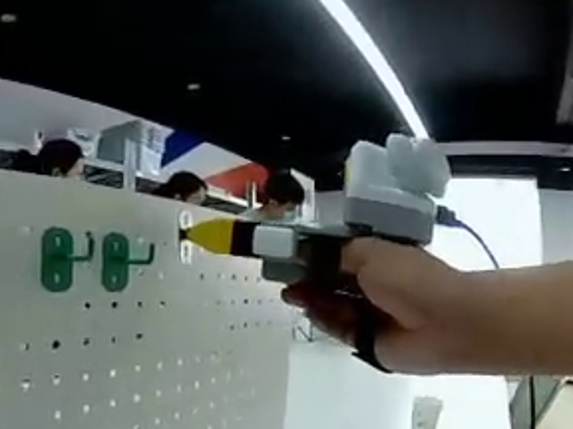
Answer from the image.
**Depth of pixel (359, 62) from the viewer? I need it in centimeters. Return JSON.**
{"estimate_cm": 344}

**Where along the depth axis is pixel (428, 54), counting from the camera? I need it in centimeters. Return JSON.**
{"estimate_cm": 329}

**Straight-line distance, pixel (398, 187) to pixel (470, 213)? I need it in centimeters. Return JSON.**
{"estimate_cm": 566}

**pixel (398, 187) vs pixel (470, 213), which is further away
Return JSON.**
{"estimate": "pixel (470, 213)"}

